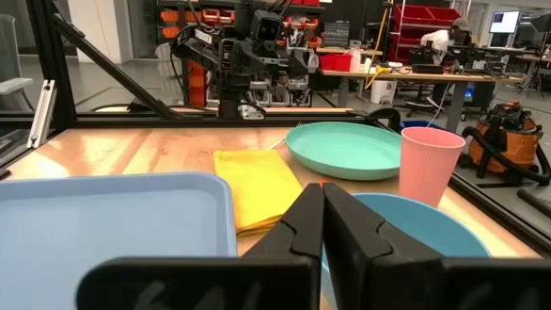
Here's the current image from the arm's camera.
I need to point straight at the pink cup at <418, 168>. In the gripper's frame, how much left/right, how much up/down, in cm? 15.8 cm right / 11.9 cm down
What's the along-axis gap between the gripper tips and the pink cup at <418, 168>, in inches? 10.5 in
